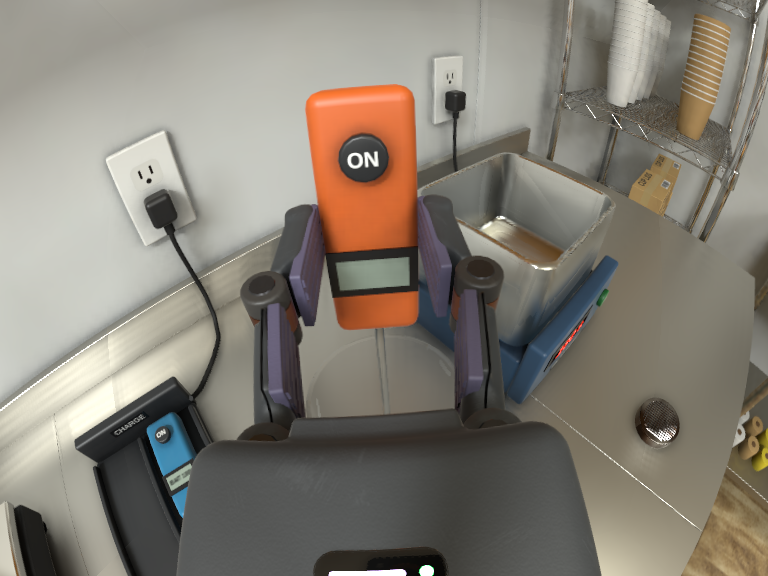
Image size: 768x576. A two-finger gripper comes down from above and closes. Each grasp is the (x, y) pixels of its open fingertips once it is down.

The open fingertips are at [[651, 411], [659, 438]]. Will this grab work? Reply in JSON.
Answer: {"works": false, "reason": "too_narrow"}

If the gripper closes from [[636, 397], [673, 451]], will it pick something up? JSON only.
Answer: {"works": true}

